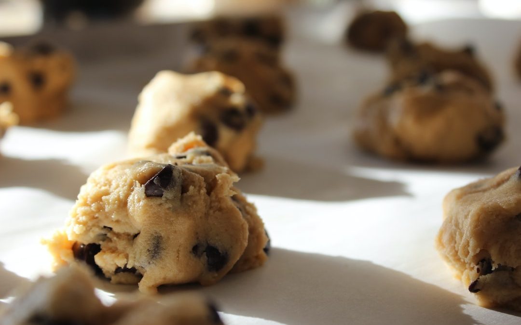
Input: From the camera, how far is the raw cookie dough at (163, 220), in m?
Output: 0.221 m
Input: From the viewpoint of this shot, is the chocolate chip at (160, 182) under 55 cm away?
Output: Yes
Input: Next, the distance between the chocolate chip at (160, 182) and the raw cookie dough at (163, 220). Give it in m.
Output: 0.009 m
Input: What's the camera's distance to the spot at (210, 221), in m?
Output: 0.228 m
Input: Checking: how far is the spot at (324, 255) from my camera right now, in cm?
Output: 24.9 cm
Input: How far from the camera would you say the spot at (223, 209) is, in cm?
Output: 23.0 cm
